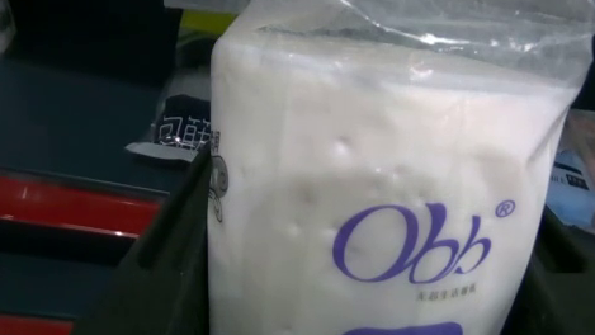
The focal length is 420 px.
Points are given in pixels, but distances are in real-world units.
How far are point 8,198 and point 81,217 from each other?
0.200 ft

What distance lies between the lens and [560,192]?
43.4cm

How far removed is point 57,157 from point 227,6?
0.904 feet

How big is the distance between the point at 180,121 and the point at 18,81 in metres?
0.175

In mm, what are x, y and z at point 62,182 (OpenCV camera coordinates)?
(-202, 12, 359)

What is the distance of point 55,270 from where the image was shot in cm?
69.9

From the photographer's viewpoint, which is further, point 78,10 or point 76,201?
point 78,10

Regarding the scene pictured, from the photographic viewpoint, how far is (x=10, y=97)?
0.392 meters

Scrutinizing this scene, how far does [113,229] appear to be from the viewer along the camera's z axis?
372mm

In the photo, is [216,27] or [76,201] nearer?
[76,201]

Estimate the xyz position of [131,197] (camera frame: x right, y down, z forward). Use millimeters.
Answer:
(-145, 26, 364)

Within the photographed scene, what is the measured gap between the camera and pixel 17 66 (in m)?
0.413

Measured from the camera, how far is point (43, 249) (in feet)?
2.283

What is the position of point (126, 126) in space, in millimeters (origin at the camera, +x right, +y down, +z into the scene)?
(-166, -40, 403)

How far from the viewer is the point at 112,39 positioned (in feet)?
1.520

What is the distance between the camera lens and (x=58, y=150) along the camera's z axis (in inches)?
14.75

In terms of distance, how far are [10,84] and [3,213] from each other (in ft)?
0.419

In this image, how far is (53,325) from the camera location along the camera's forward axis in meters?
0.665

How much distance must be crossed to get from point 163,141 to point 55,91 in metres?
0.140

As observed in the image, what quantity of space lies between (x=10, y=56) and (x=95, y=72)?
0.081 meters
